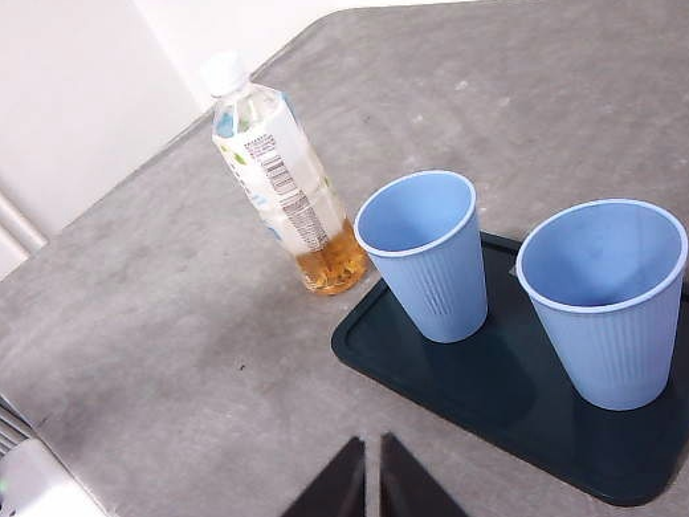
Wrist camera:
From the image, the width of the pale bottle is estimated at 6 cm.
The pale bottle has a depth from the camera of 44 cm.
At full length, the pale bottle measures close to 21 cm.
